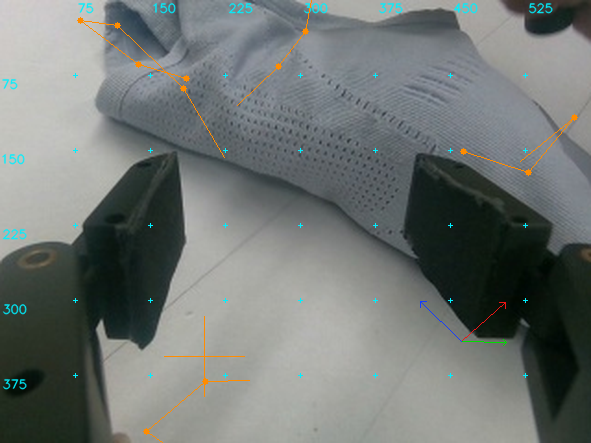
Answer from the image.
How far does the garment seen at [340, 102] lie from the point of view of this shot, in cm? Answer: ~17.5 cm
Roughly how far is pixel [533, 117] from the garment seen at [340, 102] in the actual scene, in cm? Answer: ~8.6 cm
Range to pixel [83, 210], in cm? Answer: ~17.5 cm
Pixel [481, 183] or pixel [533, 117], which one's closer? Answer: pixel [481, 183]
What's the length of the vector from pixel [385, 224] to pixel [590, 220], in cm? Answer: ~8.2 cm
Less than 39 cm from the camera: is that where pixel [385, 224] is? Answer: yep
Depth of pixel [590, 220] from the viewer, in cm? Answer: ~17.1 cm
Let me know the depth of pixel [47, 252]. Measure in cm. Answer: ~7.3 cm
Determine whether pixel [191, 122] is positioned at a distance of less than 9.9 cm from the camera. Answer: nope
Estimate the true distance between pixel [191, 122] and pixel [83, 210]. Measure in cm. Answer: ~6.3 cm
